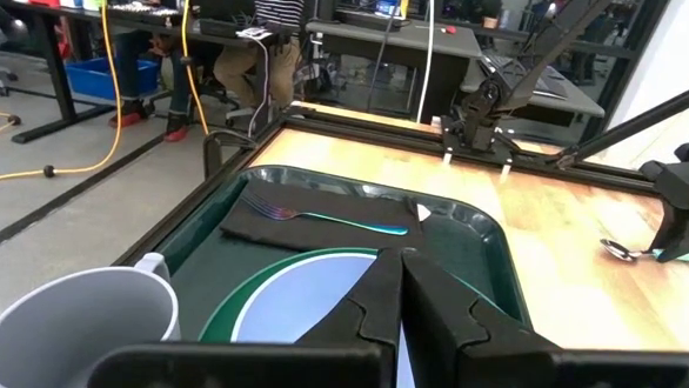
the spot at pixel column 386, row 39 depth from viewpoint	95.7 cm
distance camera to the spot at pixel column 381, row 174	61.8 cm
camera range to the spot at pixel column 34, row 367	20.8 cm
